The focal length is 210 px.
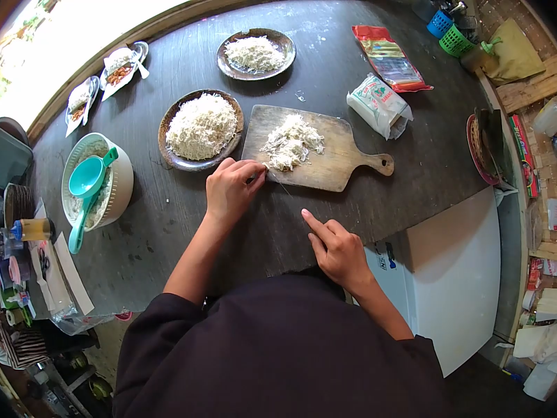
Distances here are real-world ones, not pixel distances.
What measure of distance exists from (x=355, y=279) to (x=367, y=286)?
3.0 centimetres

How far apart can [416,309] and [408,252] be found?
8.06 inches

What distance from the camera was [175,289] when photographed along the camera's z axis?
317mm

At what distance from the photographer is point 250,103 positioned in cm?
42.2

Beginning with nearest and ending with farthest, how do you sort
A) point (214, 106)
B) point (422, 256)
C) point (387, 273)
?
point (214, 106) → point (422, 256) → point (387, 273)

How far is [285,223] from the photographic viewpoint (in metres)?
0.420

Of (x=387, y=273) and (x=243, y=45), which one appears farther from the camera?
(x=387, y=273)

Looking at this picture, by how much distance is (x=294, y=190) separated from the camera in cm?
42.3

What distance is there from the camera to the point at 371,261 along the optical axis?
31.12 inches

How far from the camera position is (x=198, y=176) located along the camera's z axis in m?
0.415

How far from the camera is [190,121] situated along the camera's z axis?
370 mm

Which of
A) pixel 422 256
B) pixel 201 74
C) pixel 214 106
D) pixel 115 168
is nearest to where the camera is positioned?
pixel 115 168

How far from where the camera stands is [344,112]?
428 millimetres

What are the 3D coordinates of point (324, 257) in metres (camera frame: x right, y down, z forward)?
(0.077, 0.081, 0.343)

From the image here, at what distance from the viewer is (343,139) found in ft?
1.355

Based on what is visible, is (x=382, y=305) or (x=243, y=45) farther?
(x=243, y=45)

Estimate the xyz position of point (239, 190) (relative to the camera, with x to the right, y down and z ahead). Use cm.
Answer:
(-6.0, -3.0, 33.1)

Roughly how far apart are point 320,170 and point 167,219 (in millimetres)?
333

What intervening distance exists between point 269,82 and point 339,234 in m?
0.358

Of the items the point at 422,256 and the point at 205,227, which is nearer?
the point at 205,227

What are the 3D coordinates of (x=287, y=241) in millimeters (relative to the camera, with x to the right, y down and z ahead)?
(18, 64, 419)

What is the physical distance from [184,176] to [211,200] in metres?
0.120

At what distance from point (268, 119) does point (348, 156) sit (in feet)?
0.586
